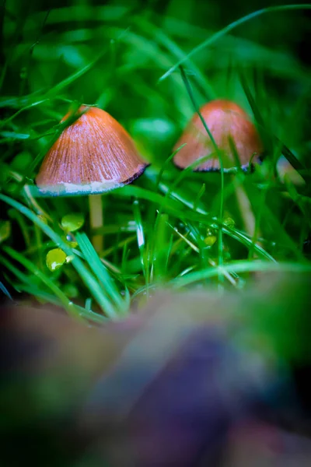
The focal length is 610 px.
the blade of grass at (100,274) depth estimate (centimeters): 10.1
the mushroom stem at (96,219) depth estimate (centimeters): 11.6
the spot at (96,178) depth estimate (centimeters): 10.5
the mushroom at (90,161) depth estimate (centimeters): 10.6
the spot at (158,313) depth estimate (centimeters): 7.7
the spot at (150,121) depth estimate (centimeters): 14.1
